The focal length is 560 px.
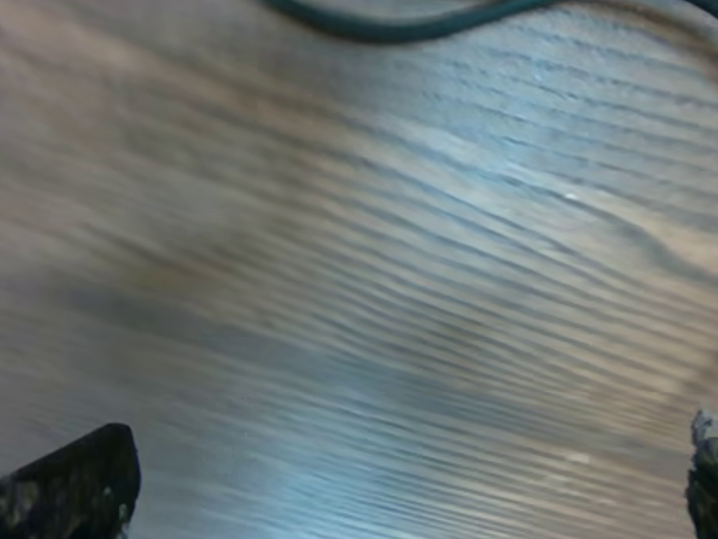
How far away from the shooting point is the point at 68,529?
0.083 metres

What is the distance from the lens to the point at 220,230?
0.167 m

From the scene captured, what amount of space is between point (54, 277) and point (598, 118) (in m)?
0.165

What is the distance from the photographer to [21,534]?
7.4 cm

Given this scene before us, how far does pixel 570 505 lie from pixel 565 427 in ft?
0.094

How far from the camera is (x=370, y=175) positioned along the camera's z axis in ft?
0.539

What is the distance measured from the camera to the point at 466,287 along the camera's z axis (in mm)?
170

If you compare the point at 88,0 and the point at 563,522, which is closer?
the point at 88,0

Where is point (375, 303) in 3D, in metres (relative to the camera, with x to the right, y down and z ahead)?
(0.005, 0.010, 0.171)

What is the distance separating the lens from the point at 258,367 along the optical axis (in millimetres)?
175

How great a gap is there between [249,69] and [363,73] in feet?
0.103

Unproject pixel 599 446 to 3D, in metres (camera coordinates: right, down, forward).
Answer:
(0.081, 0.059, 0.180)

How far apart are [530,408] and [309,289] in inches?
3.17

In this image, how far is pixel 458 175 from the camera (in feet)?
0.538

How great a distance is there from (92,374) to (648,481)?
0.182m

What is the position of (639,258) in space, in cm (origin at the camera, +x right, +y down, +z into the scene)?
(8.9, -0.4, 16.9)

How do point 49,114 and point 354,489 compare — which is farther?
point 354,489

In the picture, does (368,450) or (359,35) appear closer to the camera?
(359,35)

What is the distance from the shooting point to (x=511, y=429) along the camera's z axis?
0.179 m

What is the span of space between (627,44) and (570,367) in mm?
101

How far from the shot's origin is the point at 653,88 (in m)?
0.159
